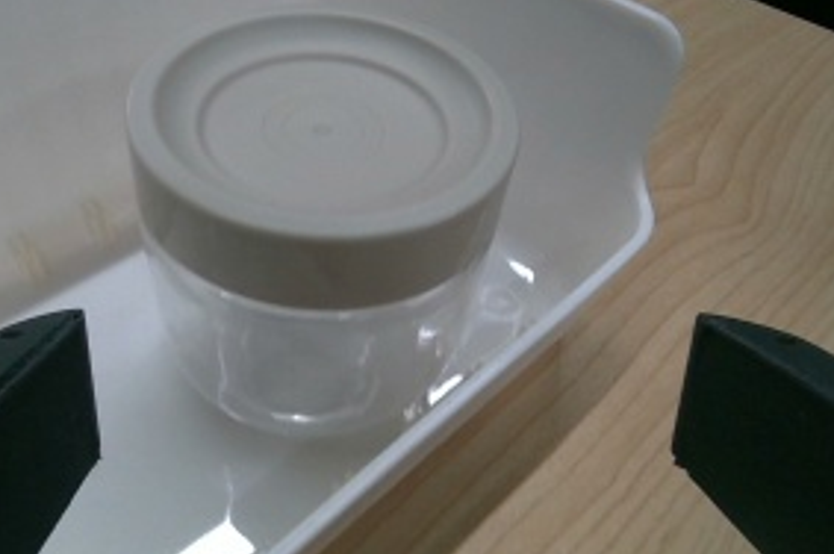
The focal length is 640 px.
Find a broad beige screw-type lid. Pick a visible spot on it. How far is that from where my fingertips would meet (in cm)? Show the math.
Where the fingertips would meet: pixel (388, 334), depth: about 11.2 cm
Broad beige screw-type lid: pixel (322, 122), depth: about 13.5 cm
Forward = object depth - fingertip depth = 13.5 - 11.2 = 2.3 cm
Right of the fingertips: about -1.2 cm
Down from the fingertips: about -4.3 cm
Straight-line distance = sqrt(forward^2 + right^2 + down^2) = sqrt(2.3^2 + (-1.2)^2 + (-4.3)^2) = 5.0 cm
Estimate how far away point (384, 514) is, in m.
0.168
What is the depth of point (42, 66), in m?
0.173
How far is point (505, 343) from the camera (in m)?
0.202
